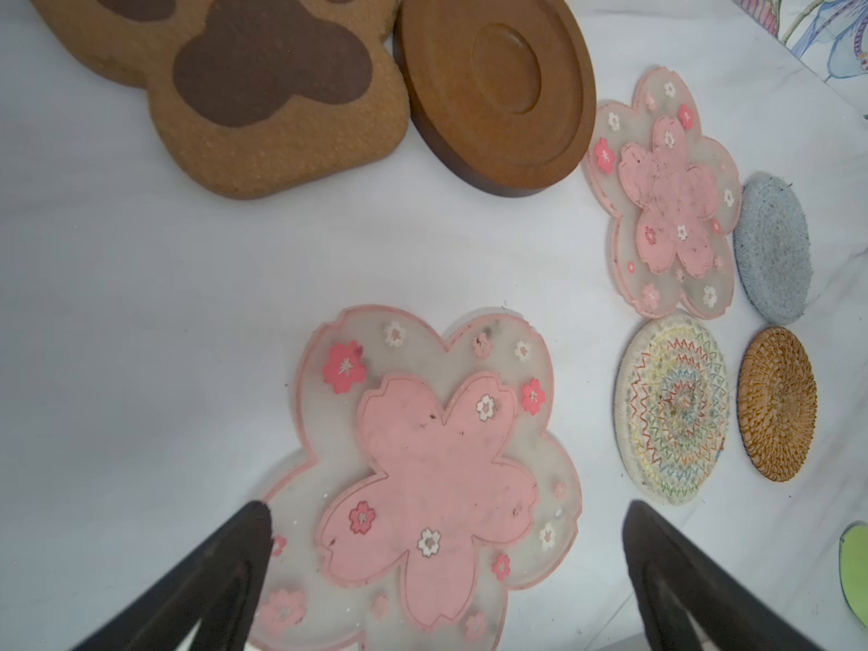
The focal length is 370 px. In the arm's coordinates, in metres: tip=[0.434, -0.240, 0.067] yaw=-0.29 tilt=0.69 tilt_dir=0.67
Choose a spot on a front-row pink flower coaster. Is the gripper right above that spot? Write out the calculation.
Front-row pink flower coaster: pixel (425, 507)
Going straight down, the gripper lands at: (381, 466)
Gap right in the image ~ 0.019 m
Gap up in the image ~ -0.018 m
Image right, in the arm's axes = (cos(yaw), sin(yaw)) = (cos(-0.29), sin(-0.29)) = (0.958, -0.286)
Image up, in the arm's axes = (-sin(yaw), cos(yaw)) = (0.286, 0.958)
Move = gap right * image right + gap up * image up = 0.019 * (0.958, -0.286) + (-0.018) * (0.286, 0.958) = (0.013, -0.023) m
New position = tip + move = (0.434, -0.240) + (0.013, -0.023) = (0.447, -0.263) m
Length of the move = sqrt(0.013**2 + (-0.023)**2) = 0.026 m
Lined up (within 0.02 m)? 0.026 >= 0.02, so no
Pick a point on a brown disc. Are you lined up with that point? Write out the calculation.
Brown disc: pixel (493, 59)
Going straight down, the gripper lands at: (381, 466)
Gap right in the image ~ 0.048 m
Gap up in the image ~ 0.170 m
Image right, in the arm's axes = (cos(yaw), sin(yaw)) = (cos(-0.29), sin(-0.29)) = (0.958, -0.286)
Image up, in the arm's axes = (-sin(yaw), cos(yaw)) = (0.286, 0.958)
Move = gap right * image right + gap up * image up = 0.048 * (0.958, -0.286) + 0.170 * (0.286, 0.958) = (0.095, 0.149) m
New position = tip + move = (0.434, -0.240) + (0.095, 0.149) = (0.529, -0.091) m
Length of the move = sqrt(0.095**2 + 0.149**2) = 0.177 m
Lined up (within 0.02 m)? 0.177 >= 0.02, so no
